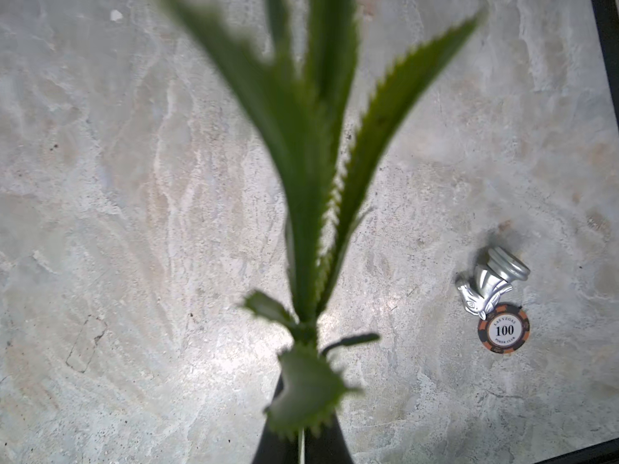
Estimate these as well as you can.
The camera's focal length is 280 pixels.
Looking at the gripper, is the poker chip at 504,329 off to its left or its right? Reply in plain English.
For alignment with the poker chip at 504,329, the direction of travel is right.
Distance from the jaw tips to the poker chip at 504,329 along the approach axis? Reply in plain English.
In the gripper's forward direction, the gap from the tips to the poker chip at 504,329 measures 0.112 m.
